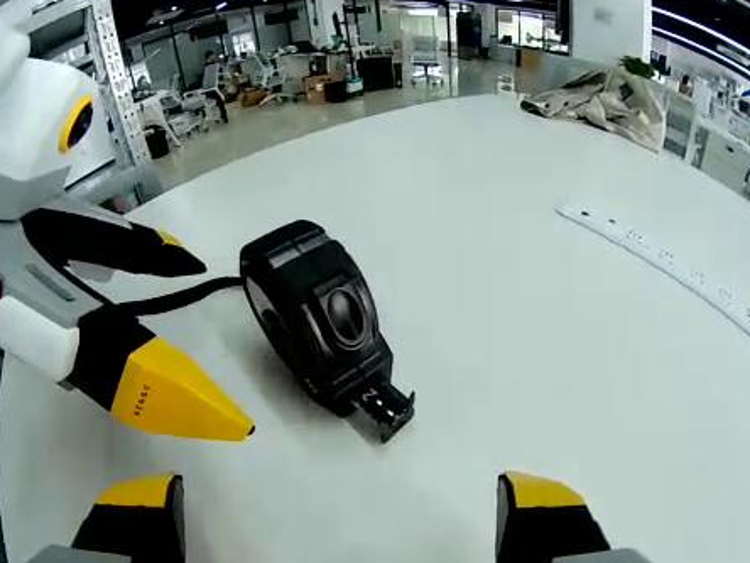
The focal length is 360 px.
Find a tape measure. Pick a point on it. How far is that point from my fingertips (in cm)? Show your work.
Where the fingertips would meet: pixel (353, 475), depth ≈ 12.5 cm
Tape measure: pixel (321, 315), depth ≈ 15.7 cm
Forward = object depth - fingertip depth = 15.7 - 12.5 = 3.2 cm
Right of the fingertips ≈ -1.3 cm
Down from the fingertips ≈ -6.0 cm
Total distance = sqrt(forward^2 + right^2 + down^2) = sqrt(3.2^2 + (-1.3)^2 + (-6.0)^2) = 6.9 cm
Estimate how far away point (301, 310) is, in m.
0.157
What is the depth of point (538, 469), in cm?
15.2
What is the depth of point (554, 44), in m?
3.635
